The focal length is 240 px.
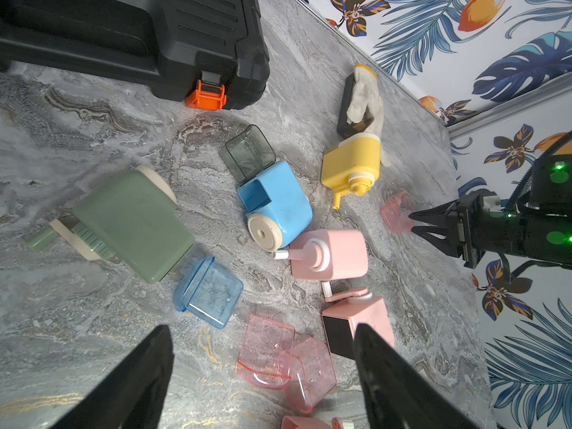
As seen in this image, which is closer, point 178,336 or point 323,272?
point 178,336

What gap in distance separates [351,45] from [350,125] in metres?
0.272

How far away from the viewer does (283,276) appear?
0.319 metres

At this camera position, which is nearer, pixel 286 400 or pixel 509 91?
pixel 286 400

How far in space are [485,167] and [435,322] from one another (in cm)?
49.4

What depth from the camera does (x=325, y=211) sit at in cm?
39.0

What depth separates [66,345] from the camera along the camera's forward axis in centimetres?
18.2

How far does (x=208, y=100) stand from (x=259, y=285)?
212 millimetres

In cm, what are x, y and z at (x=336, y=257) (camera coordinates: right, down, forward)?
(5.3, 4.4, 27.1)

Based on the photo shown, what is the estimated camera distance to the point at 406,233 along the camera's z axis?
51.3 centimetres

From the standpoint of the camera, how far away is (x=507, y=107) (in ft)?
2.358

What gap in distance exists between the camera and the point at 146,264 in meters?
0.179

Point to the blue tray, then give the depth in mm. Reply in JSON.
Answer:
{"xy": [210, 291], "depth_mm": 232}

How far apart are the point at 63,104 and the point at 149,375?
26.0 centimetres

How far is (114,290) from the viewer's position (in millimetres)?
207

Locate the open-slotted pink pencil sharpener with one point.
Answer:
[357,319]

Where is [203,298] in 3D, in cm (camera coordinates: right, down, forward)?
(-8.0, 7.5, 22.7)

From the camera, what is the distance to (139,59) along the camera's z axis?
0.210 metres

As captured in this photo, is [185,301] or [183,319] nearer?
[185,301]
